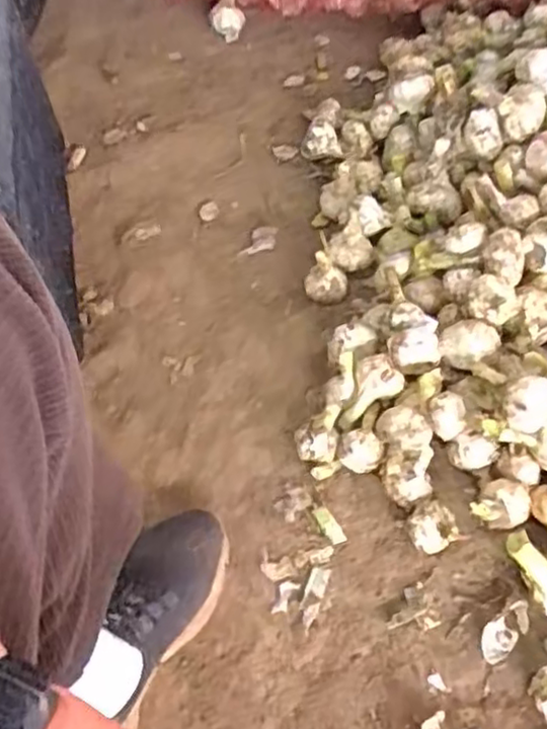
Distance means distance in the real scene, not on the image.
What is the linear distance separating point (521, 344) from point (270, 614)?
35.2 centimetres

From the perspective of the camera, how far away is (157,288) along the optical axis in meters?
0.876

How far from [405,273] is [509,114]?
0.730ft

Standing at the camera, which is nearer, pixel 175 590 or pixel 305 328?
pixel 175 590

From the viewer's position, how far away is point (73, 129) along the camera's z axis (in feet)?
3.514

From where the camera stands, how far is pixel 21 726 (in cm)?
25.5

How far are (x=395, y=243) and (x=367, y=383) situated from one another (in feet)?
0.735

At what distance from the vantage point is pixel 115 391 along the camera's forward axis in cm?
78.9

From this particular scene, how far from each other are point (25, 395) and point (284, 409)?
1.373ft

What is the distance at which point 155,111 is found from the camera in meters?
1.041

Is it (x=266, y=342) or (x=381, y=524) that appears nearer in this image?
(x=381, y=524)

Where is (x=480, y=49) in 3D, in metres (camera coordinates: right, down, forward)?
(0.302, -0.460, 1.026)

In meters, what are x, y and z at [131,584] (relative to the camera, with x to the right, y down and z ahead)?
(-0.116, 0.182, 0.602)

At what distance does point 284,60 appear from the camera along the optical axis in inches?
43.97

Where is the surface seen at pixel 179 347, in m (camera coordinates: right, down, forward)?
(-0.103, -0.018, 0.815)

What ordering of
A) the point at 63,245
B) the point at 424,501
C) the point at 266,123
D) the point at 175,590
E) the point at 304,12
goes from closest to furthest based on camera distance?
the point at 175,590
the point at 424,501
the point at 63,245
the point at 266,123
the point at 304,12

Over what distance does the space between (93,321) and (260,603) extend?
37.9 cm

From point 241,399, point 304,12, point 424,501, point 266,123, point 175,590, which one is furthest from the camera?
point 304,12

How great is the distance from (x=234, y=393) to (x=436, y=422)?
211mm

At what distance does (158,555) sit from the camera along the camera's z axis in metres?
0.625

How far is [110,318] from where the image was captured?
0.847m

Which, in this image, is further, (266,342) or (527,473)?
(266,342)

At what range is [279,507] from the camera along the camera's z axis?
2.291 feet
